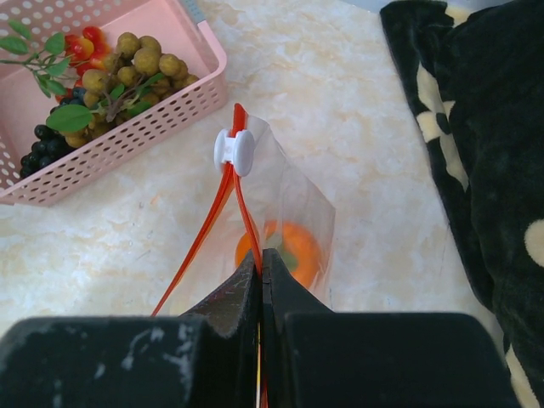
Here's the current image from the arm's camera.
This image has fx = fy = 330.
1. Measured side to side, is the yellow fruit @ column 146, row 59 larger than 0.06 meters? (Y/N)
N.
